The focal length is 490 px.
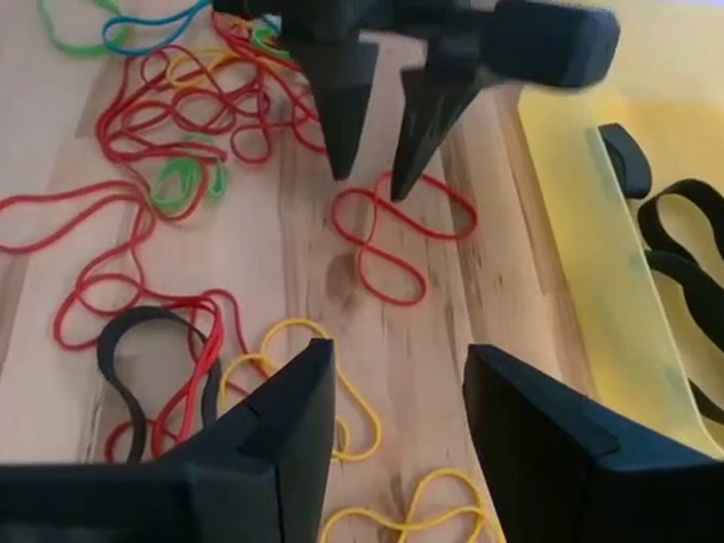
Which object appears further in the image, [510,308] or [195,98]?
[195,98]

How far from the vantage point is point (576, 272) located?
0.858ft

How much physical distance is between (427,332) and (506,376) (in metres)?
0.163

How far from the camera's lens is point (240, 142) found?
28.3 cm

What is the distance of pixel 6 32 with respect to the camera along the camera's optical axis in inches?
11.64

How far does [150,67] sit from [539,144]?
0.243 m

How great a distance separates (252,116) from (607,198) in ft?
0.655

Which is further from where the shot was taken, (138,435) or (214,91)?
(214,91)

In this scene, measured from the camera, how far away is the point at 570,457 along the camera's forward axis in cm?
6.2

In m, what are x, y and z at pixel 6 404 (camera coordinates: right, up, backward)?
(-0.152, -0.057, -0.207)

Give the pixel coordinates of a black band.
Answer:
(139, 346)

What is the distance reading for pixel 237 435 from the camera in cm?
6.4

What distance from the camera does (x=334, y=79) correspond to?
0.723ft

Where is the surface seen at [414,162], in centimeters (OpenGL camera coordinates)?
(2.8, 5.8, -26.1)

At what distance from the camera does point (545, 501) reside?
2.71 inches

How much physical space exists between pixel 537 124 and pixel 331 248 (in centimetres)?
15.2

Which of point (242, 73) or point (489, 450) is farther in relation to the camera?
point (242, 73)

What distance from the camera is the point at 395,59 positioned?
1.083 ft
